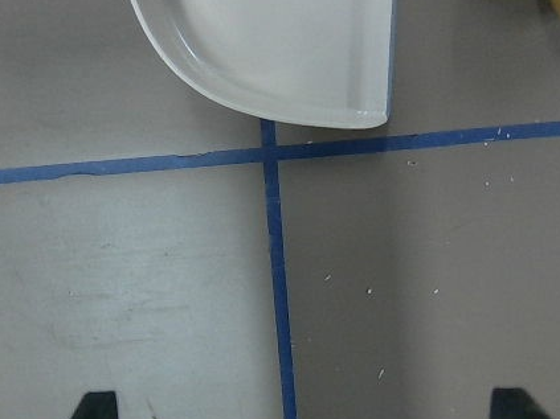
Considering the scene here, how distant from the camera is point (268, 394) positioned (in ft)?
1.494

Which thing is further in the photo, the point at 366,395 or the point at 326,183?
the point at 366,395

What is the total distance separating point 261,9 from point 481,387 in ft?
1.028

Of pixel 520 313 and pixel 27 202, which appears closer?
pixel 27 202

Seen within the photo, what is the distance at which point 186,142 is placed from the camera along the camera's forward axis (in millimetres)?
418

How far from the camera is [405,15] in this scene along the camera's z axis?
410 millimetres

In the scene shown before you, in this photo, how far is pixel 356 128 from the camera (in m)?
0.386

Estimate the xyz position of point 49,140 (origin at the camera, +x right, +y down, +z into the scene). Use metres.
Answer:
(-0.154, -0.046, 0.413)

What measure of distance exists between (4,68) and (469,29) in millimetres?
303

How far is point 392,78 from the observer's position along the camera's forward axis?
0.417 meters

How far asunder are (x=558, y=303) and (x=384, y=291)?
0.417 ft

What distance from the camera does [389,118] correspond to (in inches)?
16.62

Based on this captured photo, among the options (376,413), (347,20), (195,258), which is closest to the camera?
(347,20)

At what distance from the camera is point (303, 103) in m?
0.413

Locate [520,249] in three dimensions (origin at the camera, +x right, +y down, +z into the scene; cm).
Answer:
(17.0, 2.8, 44.3)

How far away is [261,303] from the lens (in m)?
0.442

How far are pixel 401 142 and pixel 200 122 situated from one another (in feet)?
0.447

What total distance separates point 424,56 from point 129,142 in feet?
0.666

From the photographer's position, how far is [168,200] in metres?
0.425

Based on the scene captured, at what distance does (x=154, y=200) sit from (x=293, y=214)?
9.6cm

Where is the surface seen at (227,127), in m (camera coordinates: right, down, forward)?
(-0.036, -0.055, 0.418)

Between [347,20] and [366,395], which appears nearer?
[347,20]

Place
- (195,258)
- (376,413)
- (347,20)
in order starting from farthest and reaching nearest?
(376,413) > (195,258) > (347,20)
